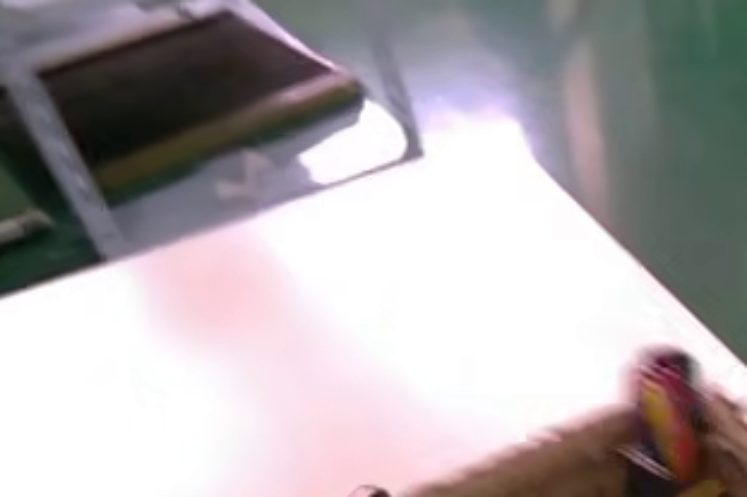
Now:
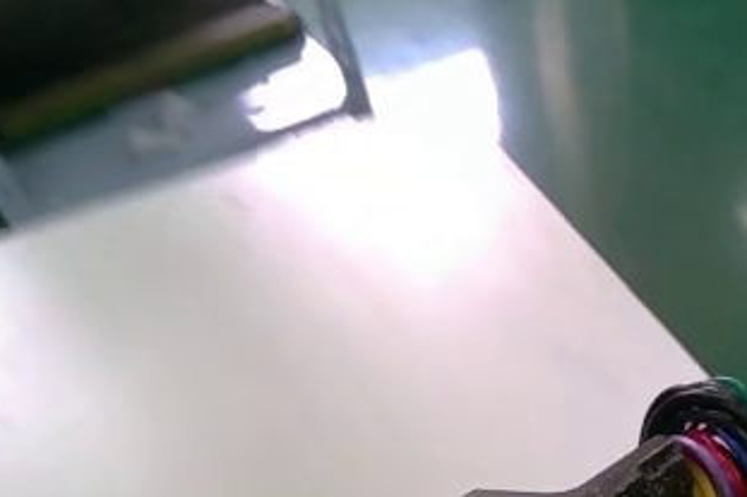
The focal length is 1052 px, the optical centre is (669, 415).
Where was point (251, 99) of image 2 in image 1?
[317, 155]
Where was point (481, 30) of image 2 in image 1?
[516, 96]
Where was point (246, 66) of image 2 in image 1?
[312, 126]
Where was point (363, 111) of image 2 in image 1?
[424, 158]
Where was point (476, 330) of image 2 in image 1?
[530, 321]
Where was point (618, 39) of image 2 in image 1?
[648, 101]
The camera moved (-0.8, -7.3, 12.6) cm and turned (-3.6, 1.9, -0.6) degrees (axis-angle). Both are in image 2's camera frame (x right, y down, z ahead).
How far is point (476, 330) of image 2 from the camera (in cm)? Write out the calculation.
Same point in image 1: (530, 321)
Lens distortion: small
Corrected for the turn = (530, 321) rotated by (3.6, -1.9, 0.6) degrees = (494, 252)
Disparity in y = 252 - 330 = -78 px
Pixels from centre = 252 - 415 = -163 px
Depth = (focal length * move down - pixels from centre * move ahead) / disparity = (1052 * (-7.3) - (-163) * 12.6) / (-78) = (-7679.6 - (-2053.8)) / (-78) = -5625.8 / (-78) = 72.1 cm
